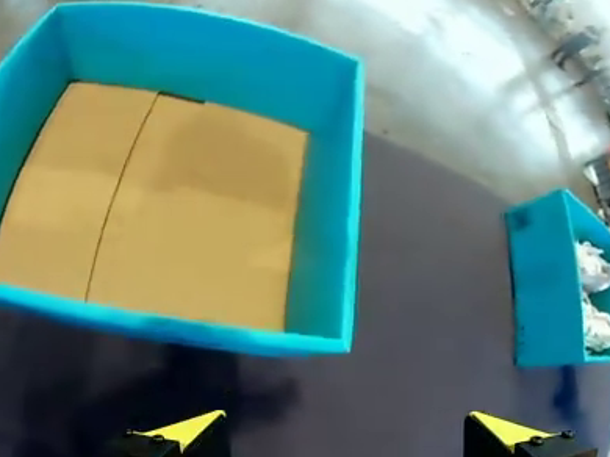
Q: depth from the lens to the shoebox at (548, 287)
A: 16.9 inches
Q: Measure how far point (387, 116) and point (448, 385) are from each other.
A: 64.2 inches
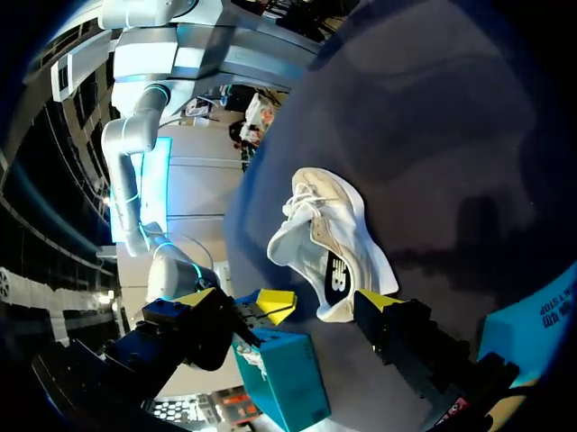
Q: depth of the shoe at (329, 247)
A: 9.3 inches
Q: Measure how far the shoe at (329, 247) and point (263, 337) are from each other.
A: 17.1 inches
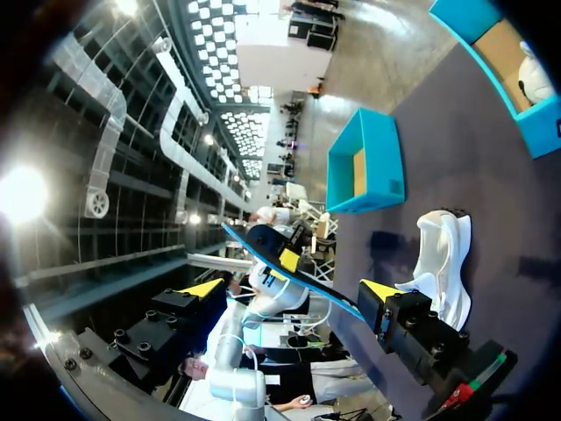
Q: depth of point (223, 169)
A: 275.8 inches
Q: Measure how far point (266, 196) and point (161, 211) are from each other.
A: 154.4 inches
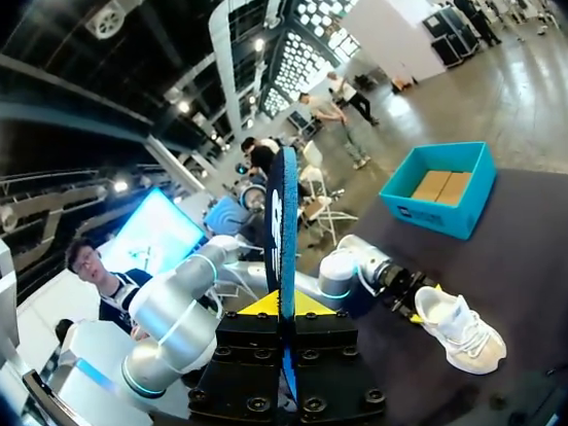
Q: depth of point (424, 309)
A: 15.1 inches
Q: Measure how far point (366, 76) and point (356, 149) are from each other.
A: 158.4 inches
